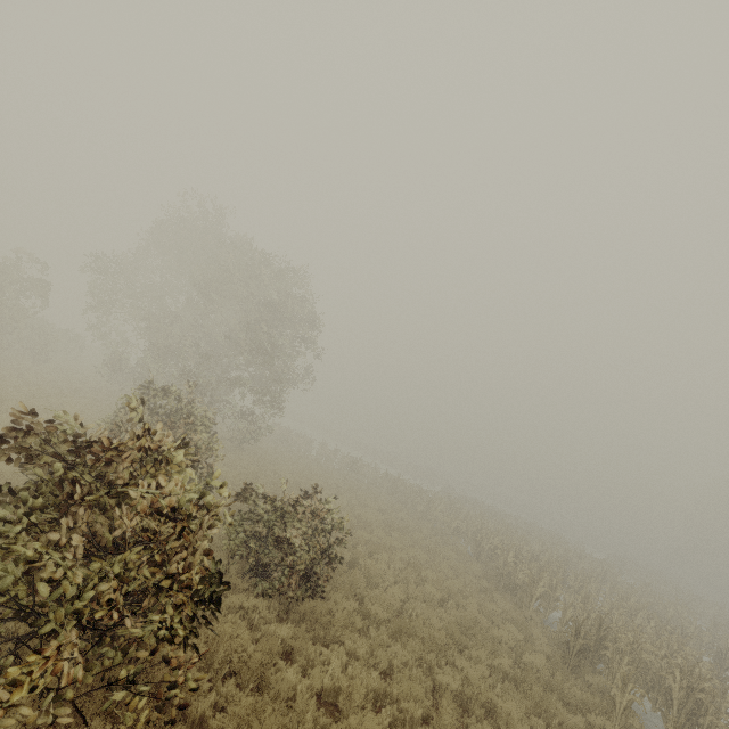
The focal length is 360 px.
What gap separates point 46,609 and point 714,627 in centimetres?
3227

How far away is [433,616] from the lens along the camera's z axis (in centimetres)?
1022

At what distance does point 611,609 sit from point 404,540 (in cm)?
919

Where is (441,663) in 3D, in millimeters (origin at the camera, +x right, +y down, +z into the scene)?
(1791, 6966, 8492)

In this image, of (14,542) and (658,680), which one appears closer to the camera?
(14,542)

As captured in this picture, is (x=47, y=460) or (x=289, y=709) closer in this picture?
(x=47, y=460)

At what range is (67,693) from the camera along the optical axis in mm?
3758

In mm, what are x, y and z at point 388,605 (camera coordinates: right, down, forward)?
(677, 6661, 10078)

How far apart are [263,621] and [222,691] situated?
1810 millimetres

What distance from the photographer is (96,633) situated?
18.7ft

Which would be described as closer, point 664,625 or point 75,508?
point 75,508

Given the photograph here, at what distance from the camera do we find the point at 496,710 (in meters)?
7.80

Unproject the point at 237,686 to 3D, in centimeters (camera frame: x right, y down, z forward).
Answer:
(-208, 526, 596)

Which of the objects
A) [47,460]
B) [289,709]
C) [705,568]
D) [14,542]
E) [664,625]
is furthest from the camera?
[705,568]

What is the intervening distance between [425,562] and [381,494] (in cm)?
1125

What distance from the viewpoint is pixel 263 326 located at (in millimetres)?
19766

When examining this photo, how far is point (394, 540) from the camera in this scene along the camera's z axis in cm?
1648

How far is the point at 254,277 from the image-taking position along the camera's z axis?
71.7 feet

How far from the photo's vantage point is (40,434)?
15.3ft

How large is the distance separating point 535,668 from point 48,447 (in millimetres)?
12120

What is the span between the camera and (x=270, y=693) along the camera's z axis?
18.4ft

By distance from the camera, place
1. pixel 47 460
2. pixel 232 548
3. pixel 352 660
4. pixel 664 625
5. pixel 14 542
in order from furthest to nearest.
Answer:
1. pixel 664 625
2. pixel 232 548
3. pixel 352 660
4. pixel 47 460
5. pixel 14 542

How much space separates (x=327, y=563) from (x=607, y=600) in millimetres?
14538
